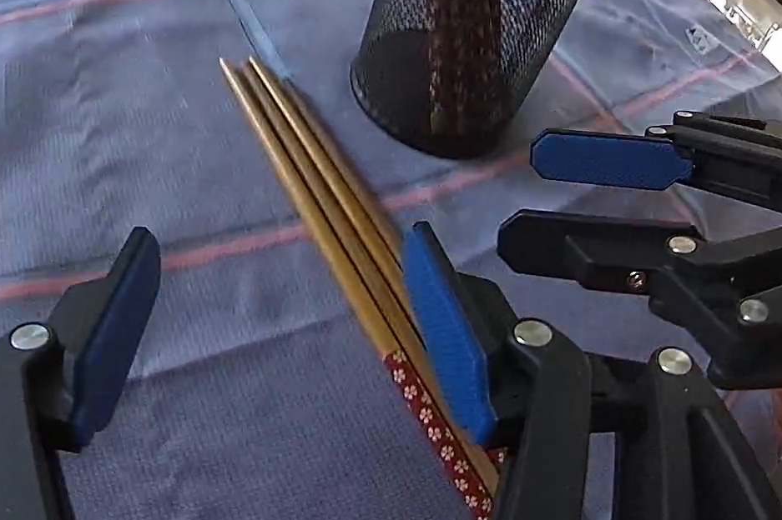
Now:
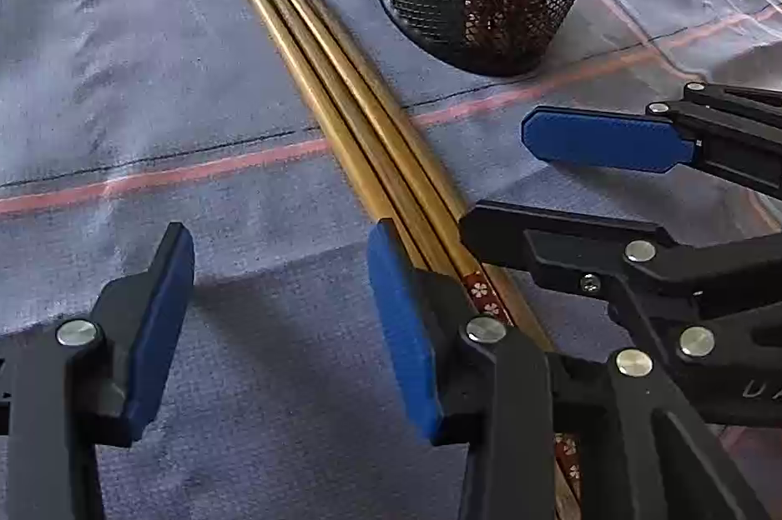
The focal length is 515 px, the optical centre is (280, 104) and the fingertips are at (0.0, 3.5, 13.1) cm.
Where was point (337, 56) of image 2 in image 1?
[313, 147]
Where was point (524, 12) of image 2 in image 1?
[483, 100]
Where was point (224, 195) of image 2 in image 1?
[218, 276]
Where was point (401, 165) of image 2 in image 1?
[370, 248]
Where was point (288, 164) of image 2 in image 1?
[272, 249]
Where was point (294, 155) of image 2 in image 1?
[278, 241]
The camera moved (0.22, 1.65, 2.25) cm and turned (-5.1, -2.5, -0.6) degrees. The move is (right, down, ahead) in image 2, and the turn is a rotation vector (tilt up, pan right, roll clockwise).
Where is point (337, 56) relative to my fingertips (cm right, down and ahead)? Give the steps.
In image 1: (313, 147)
Lens distortion: small
Corrected for the turn = (313, 147) rotated by (5.1, 2.5, 0.6) degrees = (335, 102)
Disparity in y = 102 - 56 = 46 px
Pixels from centre = 102 - 104 = -2 px
Depth = (focal length * move down - pixels from centre * move ahead) / disparity = (515 * 1.65 - (-2) * 2.25) / 46 = (849.75 - (-4.5)) / 46 = 854.25 / 46 = 18.6 cm
Right of the camera = (x - centre x) * depth / focal length = (337 - 280) * 18.6 / 515 = 2.1 cm
Down from the camera = (y - centre y) * depth / focal length = (56 - 104) * 18.6 / 515 = -1.7 cm
From the fingertips = (right, down, depth) - fingertips = (2.1, -1.7, 18.6) - (0.0, 3.5, 13.1) = (2.1, -5.2, 5.5) cm
Would the fingertips close on that exact spot? no
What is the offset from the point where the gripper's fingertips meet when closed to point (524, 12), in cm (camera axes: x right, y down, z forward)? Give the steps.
In image 1: (483, 100)
Lens distortion: too large to triangulate
Depth by eye ~ 16.8 cm
Right of the camera ~ 8.8 cm
Down from the camera ~ -3.3 cm
From the fingertips = (right, down, depth) - fingertips = (8.8, -3.3, 16.8) - (0.0, 3.5, 13.1) = (8.8, -6.8, 3.7) cm
Would the fingertips close on that exact spot? no
